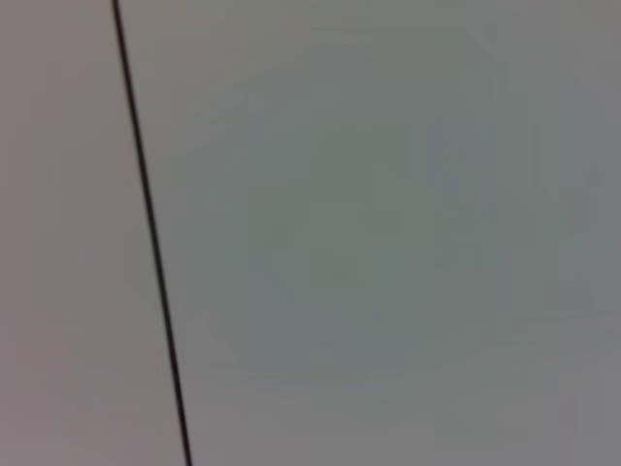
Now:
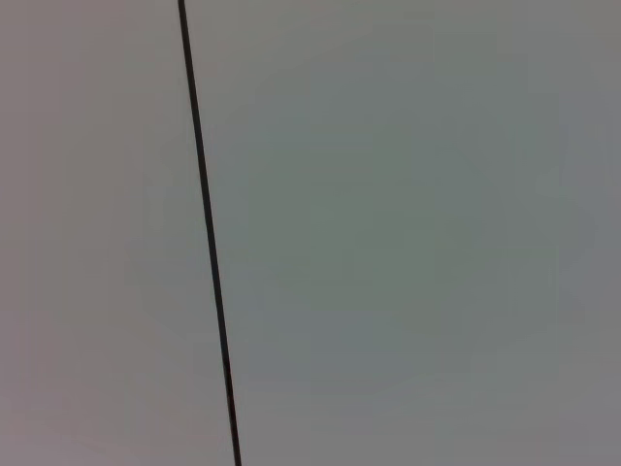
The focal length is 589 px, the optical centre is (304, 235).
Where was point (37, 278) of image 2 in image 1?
out of view
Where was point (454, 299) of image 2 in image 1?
[405, 295]
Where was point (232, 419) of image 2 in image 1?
[181, 424]
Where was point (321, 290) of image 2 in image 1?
[270, 289]
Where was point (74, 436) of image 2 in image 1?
[15, 446]
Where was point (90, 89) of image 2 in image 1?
[23, 84]
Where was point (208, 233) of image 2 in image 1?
[151, 232]
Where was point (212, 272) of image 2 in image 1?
[156, 273]
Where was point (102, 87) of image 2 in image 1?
[35, 82]
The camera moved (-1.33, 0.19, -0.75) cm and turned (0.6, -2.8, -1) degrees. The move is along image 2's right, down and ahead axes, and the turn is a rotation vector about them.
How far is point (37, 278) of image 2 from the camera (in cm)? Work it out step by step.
Match in image 1: out of view, so can't triangulate
Depth by eye ≈ 34.7 cm
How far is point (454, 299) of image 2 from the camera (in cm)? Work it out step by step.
Match in image 1: (405, 295)
Lens distortion: small
Without the rotation = (405, 295) rotated by (-0.6, 2.8, 1) degrees = (434, 304)
Parallax in x = 434 − 454 = -20 px
Pixels from centre = 434 − 304 = 130 px
Depth = (focal length × move right − pixels from centre × move ahead) ÷ parallax = (589 × (-1.33) − 130 × (-0.75)) ÷ (-20) = (-783.37 − (-97.5)) ÷ (-20) = -685.87 ÷ (-20) = 34.3 cm
